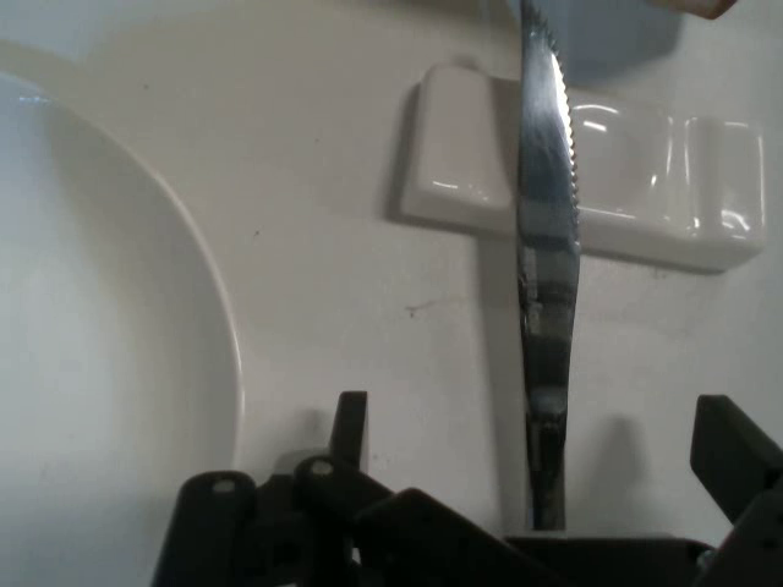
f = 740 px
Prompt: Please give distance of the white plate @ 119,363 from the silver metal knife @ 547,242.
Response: Around 4.8in

